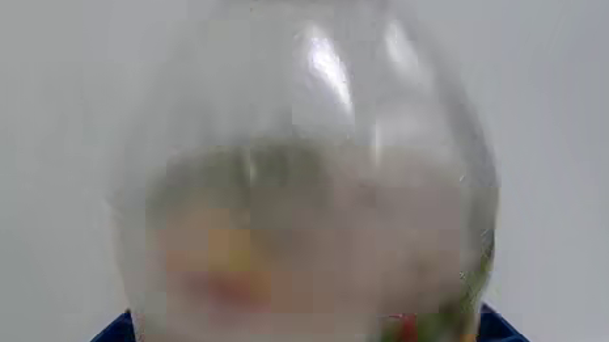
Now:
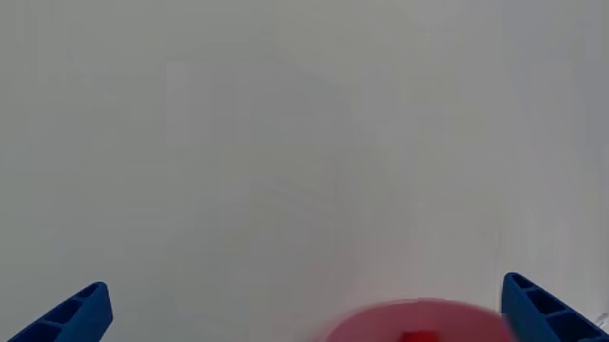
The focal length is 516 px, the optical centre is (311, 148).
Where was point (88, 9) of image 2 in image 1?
out of view
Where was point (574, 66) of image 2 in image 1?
[580, 62]
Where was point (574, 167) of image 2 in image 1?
[580, 203]
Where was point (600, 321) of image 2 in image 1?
out of view
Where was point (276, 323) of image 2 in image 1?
out of view
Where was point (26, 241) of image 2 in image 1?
out of view
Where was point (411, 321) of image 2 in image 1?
out of view
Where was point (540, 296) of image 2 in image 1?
on the gripper
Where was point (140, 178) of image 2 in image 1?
out of view
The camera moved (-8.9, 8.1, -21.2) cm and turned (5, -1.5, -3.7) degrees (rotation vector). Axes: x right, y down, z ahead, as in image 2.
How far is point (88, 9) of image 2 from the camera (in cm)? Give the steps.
Match in image 1: out of view, so can't triangulate
Depth by eye ≈ 27.1 cm
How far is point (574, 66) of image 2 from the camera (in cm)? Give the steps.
Match in image 1: (580, 62)
Lens distortion: small
With the camera's turn undone = (580, 62) rotated by (-5, 1.5, 3.7) degrees = (598, 125)
Parallax in y = 125 - 66 = 59 px
Pixels from centre = 125 - 148 = -23 px
Depth = (focal length × move down - pixels from centre × move ahead) / parallax = (516 × 8.1 - (-23) × (-21.2)) / 59 = (4179.6 - 487.6) / 59 = 3692 / 59 = 62.6 cm
